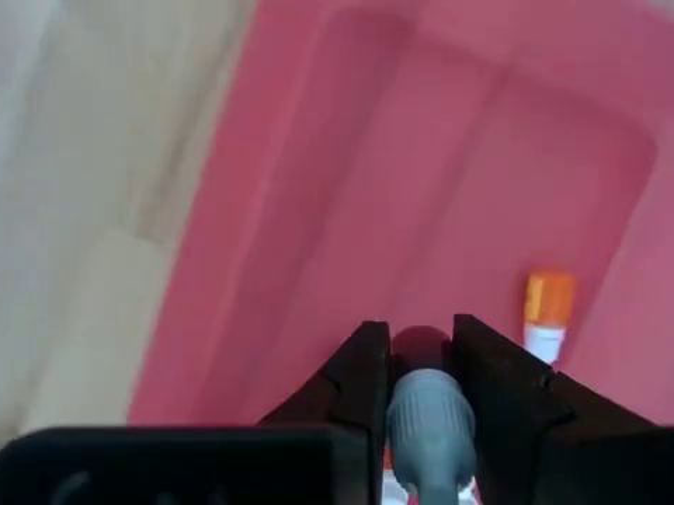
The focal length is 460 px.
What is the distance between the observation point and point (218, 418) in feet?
0.705

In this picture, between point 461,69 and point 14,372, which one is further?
point 14,372

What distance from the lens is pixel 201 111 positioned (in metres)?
0.192

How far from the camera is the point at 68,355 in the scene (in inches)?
8.37

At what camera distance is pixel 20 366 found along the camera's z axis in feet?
0.702

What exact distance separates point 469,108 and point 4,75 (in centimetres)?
19.0

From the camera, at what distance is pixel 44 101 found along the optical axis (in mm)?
194

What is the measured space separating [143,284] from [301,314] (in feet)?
0.228

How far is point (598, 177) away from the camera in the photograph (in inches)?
7.51

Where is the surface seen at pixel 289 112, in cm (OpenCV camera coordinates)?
(-1.9, -5.8, 19.1)

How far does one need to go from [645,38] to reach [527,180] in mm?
76

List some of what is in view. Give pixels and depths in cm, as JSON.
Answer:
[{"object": "red tray", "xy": [344, 211], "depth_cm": 19.7}, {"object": "orange-capped bottle", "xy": [546, 316], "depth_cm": 18.8}]

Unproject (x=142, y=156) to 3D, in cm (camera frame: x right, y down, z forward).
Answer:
(-8.1, -4.0, 19.7)

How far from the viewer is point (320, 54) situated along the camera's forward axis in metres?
0.186

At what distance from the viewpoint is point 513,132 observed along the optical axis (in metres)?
0.189

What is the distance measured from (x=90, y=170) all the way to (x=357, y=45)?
0.123 metres

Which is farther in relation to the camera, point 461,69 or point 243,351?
point 243,351
